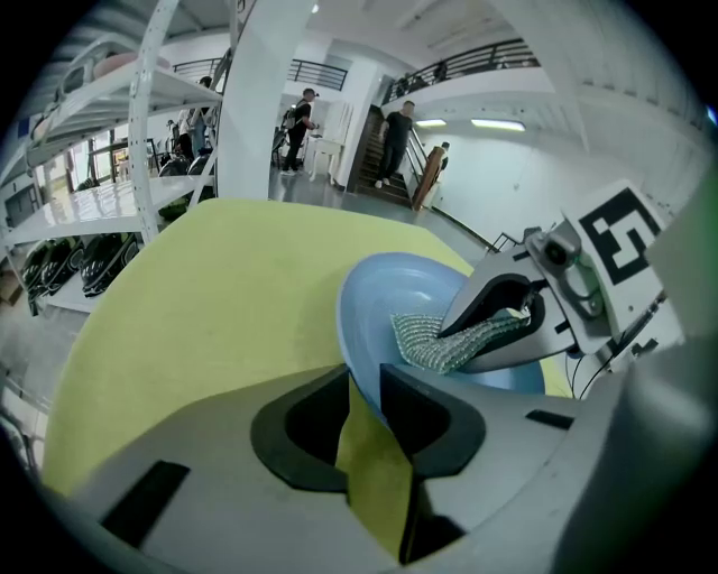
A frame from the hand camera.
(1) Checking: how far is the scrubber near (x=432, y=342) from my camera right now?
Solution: 14 cm or so.
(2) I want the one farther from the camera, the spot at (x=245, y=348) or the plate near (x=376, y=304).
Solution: Farther: the plate near (x=376, y=304)
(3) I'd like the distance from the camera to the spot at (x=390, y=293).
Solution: It's about 21 cm away.
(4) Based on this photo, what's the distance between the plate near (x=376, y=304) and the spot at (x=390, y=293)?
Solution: About 3 cm, straight-line.
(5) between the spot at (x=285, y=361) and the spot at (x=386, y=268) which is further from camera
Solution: The spot at (x=386, y=268) is further.
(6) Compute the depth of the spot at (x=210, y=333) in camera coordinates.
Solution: 11 cm from the camera.
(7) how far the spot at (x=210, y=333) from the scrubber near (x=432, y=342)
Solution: Best guess: 19 cm.
